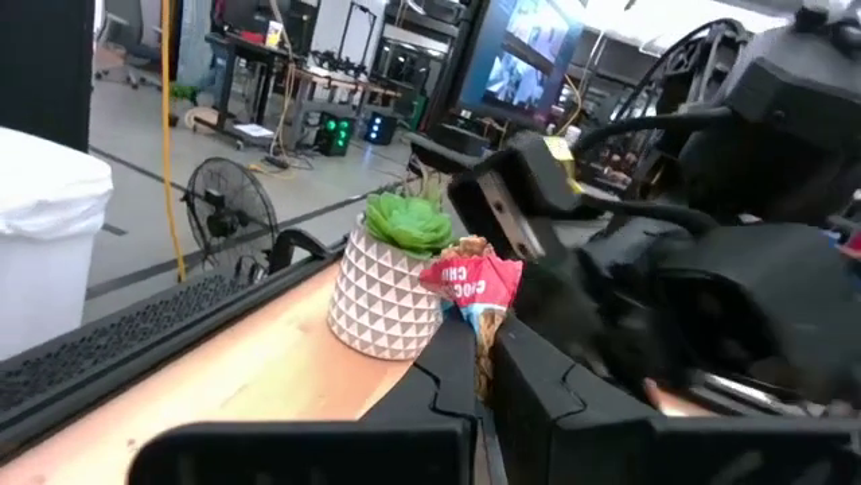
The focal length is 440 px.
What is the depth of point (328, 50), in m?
4.455
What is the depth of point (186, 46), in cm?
379.7
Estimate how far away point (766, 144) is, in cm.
16.3
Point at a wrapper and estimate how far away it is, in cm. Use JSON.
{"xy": [474, 278], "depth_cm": 10.0}
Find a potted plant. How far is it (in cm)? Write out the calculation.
Position in the image: (384, 310)
Edges: (375, 355), (416, 192)
Size in the image = √((416 - 375)² + (355 - 192)²) = 168 px
True size ≈ 17.7 cm
Depth = focal length · true size / size in the image = 440 · 17.7 / 168 = 46.4 cm
